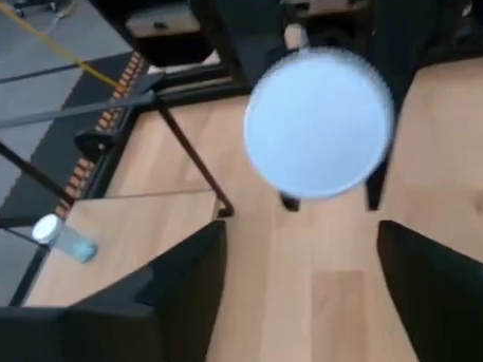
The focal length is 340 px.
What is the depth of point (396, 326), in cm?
28.7
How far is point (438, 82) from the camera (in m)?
0.431
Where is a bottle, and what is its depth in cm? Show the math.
Location: (54, 234)
Opposite edges: (37, 222), (90, 259)
Size in the image = √((90 - 37)² + (259 - 222)²) = 65 px
Real size ≈ 6.6 cm
Distance = focal length × real size / size in the image = 340 × 6.6 / 65 = 34.5 cm
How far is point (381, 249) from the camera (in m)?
0.104
